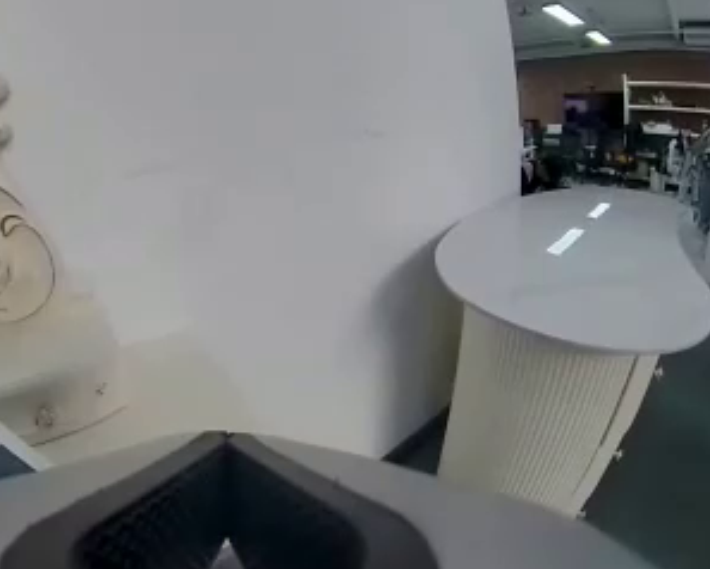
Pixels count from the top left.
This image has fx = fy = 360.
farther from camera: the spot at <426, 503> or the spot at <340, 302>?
the spot at <340, 302>

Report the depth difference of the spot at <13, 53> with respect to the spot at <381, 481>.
approx. 16.9 centimetres

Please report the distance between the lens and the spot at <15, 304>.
approx. 30.5 centimetres

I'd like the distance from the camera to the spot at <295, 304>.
approx. 67.5 centimetres

